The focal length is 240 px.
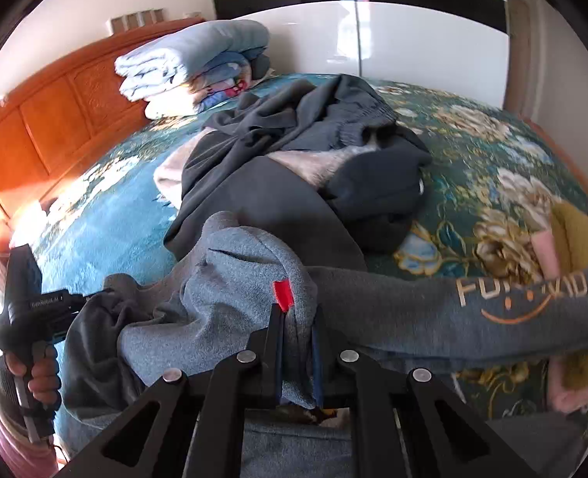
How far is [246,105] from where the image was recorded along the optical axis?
386 mm

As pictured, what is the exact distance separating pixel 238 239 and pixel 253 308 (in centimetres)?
4.1

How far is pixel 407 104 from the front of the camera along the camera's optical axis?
66.7cm

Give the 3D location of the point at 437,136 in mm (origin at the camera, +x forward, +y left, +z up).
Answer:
(471, -355, 259)

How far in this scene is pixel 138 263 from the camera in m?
0.31

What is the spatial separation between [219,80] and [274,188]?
1.00m

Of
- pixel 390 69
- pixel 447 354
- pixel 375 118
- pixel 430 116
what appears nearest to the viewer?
pixel 447 354

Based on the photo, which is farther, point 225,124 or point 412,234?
point 225,124

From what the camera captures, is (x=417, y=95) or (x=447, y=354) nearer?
(x=447, y=354)

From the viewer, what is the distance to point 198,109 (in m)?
0.88

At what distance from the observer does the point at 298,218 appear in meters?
0.23

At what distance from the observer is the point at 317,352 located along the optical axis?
0.08m

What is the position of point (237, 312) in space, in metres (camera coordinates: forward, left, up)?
(0.121, 0.030, -0.039)

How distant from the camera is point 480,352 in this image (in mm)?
113

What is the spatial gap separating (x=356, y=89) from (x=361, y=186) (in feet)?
0.50

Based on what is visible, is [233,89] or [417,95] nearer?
[417,95]

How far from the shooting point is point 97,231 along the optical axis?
1.287 feet

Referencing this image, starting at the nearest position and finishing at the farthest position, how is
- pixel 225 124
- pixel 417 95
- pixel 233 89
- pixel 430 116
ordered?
pixel 225 124 < pixel 430 116 < pixel 417 95 < pixel 233 89

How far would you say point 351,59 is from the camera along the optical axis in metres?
1.24

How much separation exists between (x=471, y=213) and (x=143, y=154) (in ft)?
2.99

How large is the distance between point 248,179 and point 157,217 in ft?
0.77

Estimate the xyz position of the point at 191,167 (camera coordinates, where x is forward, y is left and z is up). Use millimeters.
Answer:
(320, 152, 108)

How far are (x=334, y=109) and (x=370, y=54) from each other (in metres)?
1.46
